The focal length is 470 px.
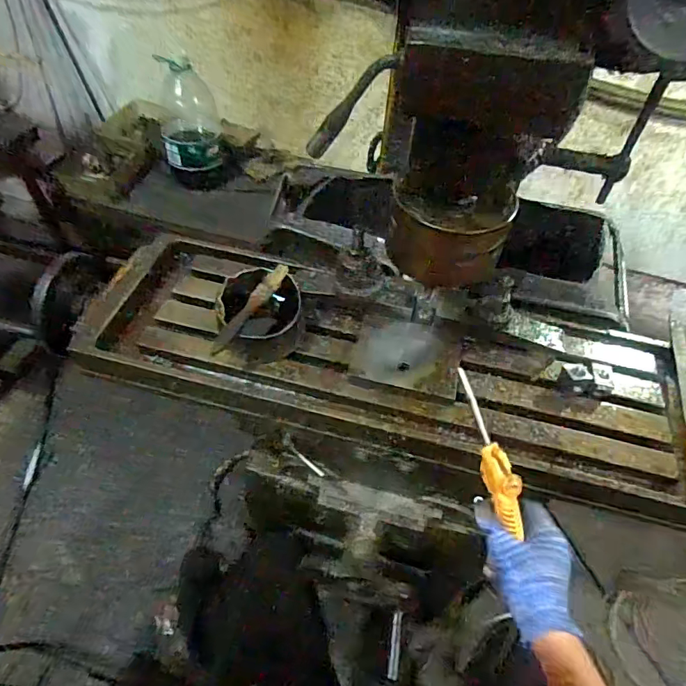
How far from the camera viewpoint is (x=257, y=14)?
1.484 m

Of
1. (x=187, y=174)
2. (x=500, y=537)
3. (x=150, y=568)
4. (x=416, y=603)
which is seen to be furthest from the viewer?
(x=187, y=174)

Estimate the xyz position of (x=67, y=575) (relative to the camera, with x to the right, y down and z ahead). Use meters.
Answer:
(-0.397, 0.334, 0.674)

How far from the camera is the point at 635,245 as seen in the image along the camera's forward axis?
171.7 centimetres

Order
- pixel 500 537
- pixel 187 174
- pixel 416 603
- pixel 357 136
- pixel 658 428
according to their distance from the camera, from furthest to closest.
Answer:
pixel 357 136, pixel 187 174, pixel 416 603, pixel 658 428, pixel 500 537

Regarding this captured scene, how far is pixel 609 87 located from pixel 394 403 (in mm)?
1323

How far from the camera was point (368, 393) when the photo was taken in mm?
573

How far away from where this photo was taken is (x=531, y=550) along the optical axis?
1.437 feet

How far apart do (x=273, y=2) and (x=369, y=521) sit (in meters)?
1.524

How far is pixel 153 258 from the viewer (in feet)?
2.215

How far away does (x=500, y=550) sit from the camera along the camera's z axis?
1.460 ft

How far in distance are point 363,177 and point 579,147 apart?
3.391 feet

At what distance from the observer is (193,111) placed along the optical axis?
1408 millimetres

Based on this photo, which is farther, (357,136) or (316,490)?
(357,136)

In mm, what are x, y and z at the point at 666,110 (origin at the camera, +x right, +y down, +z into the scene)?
(947, -678, 1367)

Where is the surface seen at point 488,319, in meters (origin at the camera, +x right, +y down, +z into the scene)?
(0.180, -0.029, 0.580)

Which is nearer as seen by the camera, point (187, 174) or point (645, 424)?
point (645, 424)

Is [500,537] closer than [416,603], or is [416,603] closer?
[500,537]

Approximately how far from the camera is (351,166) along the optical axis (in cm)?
173.2

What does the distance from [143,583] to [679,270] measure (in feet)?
6.333

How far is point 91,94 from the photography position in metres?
1.872

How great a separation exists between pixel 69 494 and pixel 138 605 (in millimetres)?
239

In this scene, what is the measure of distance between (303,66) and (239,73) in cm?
27.1
